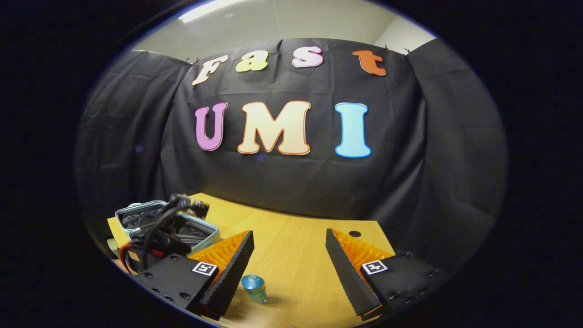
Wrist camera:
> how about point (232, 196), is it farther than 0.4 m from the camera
yes
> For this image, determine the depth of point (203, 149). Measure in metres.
Close to 0.813 m.
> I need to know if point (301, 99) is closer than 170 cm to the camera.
yes
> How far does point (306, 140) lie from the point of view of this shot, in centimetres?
72.2 cm, roughly.
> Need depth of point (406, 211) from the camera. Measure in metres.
Estimated at 0.630 m.
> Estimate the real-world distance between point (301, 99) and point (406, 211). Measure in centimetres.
Around 94.9 cm, point to point.
